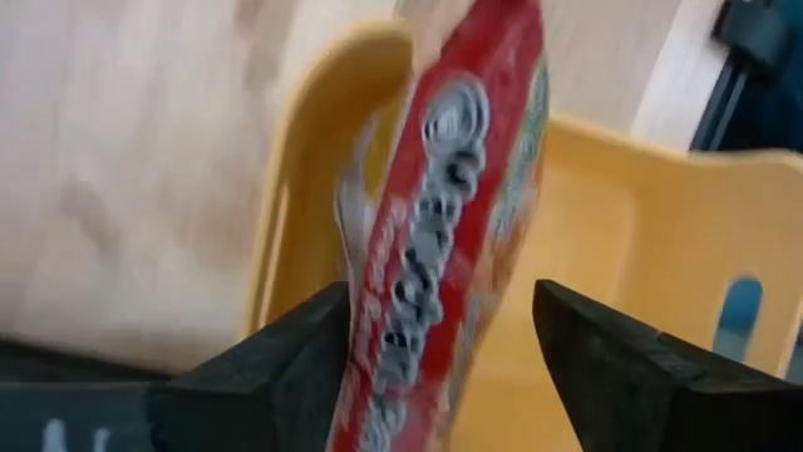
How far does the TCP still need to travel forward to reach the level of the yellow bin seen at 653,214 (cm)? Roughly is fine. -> 10 centimeters.
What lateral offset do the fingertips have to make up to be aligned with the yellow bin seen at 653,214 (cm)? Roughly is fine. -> 12 centimeters right.
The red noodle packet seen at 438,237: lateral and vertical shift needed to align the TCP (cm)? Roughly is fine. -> 0 centimeters left, 3 centimeters up.
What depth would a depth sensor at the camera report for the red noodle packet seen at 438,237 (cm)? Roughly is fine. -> 8 centimeters.
